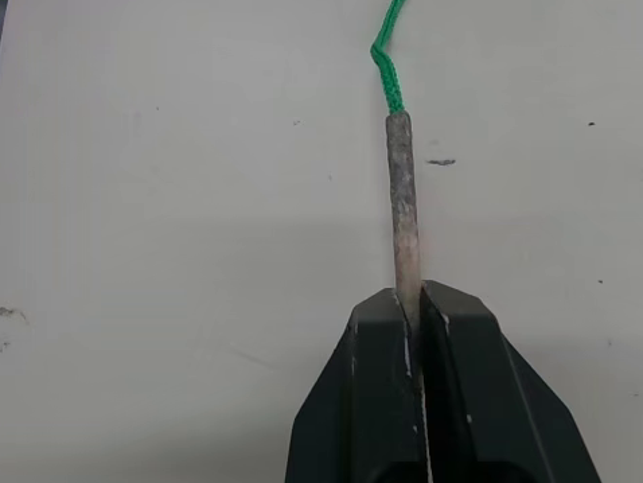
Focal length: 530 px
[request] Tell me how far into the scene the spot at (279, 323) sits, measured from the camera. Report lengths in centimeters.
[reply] Depth: 10.2 centimeters.
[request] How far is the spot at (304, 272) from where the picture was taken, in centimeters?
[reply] Approximately 10.5 centimeters.
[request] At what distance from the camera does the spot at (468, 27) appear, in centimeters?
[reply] The spot at (468, 27) sits about 11.9 centimeters away.
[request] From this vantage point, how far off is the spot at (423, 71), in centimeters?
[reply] Depth: 11.6 centimeters.
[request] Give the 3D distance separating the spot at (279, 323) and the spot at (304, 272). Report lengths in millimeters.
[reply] It's about 11 millimeters.
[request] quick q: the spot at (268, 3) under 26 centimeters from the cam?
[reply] yes
